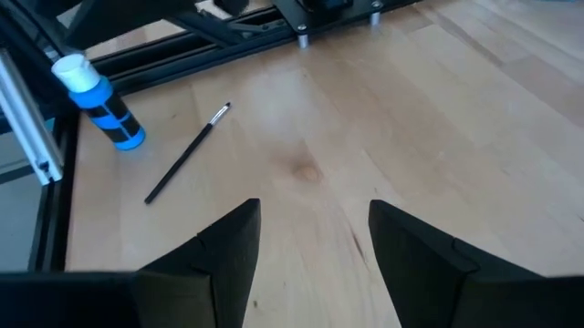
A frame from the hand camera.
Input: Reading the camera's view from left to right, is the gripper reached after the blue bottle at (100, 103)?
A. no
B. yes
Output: B.
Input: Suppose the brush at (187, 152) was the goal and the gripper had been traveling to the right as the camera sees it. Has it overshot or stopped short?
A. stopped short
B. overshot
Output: B.
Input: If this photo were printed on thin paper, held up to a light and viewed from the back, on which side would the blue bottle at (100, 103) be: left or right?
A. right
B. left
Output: A.
